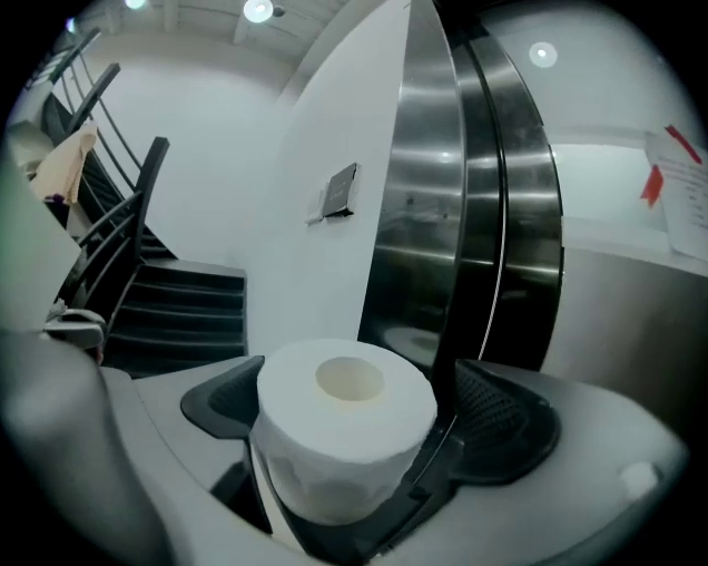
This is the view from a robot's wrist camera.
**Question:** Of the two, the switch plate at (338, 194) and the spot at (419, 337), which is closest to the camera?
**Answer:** The spot at (419, 337)

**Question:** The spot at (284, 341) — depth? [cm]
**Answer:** 47.1 centimeters

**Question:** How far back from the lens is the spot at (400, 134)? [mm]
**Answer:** 130 millimeters

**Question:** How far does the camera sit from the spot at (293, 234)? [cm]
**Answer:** 47.8 centimeters

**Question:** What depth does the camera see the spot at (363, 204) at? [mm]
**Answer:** 239 millimeters

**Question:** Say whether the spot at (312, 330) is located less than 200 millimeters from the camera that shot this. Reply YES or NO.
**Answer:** NO

